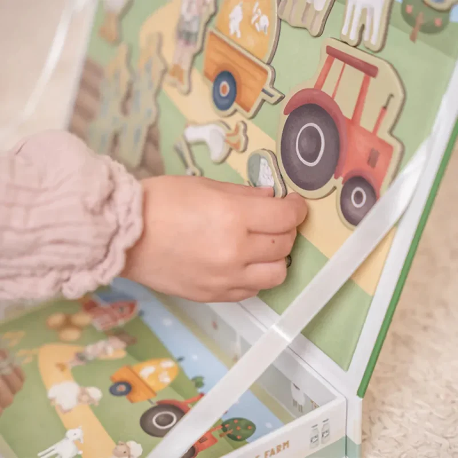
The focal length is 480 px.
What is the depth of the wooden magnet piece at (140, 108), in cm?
47.4
